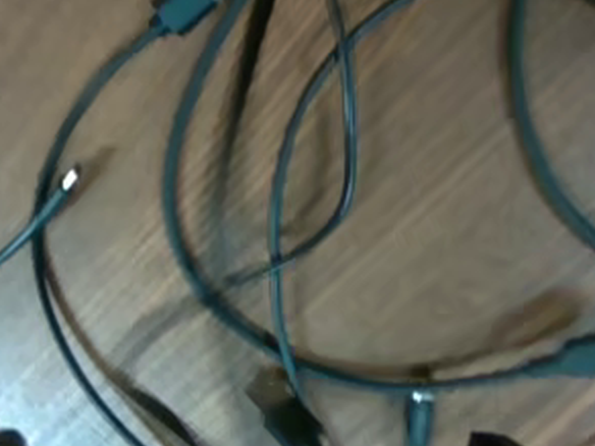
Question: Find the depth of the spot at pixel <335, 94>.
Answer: 21.8 cm

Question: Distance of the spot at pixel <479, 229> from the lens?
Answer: 21.7 cm

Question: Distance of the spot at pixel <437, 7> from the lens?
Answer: 21.1 cm

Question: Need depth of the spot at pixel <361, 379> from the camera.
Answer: 22.7 cm

